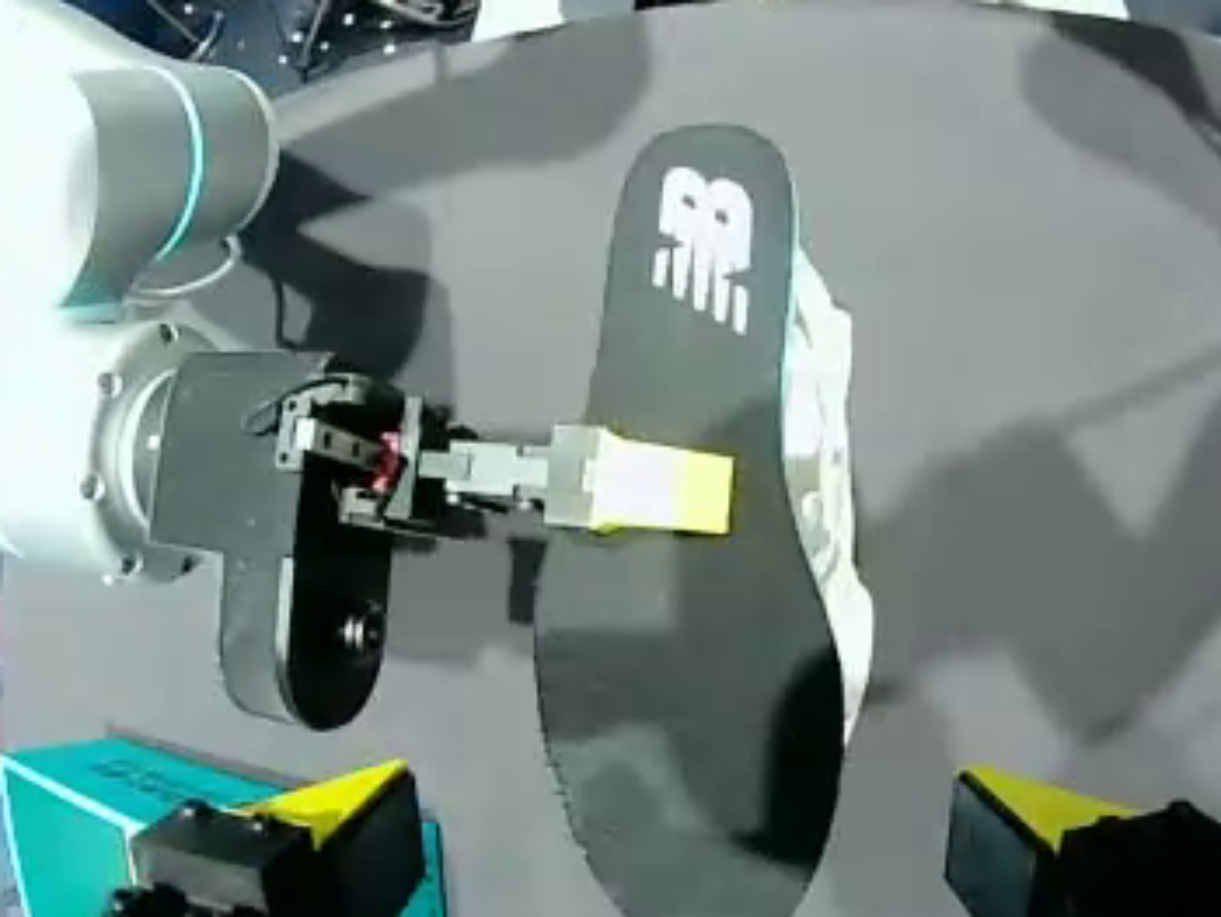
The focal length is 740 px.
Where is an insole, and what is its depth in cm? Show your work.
Pixel: (685, 657)
Endpoints: (550, 554), (793, 530)
Apparent size = √((793 - 550)² + (554 - 530)²) = 244 px
True size ≈ 7.0 cm
Distance = focal length × true size / apparent size = 740 × 7.0 / 244 = 21.2 cm
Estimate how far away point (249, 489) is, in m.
0.178
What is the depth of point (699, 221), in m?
0.224
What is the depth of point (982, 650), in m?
0.407
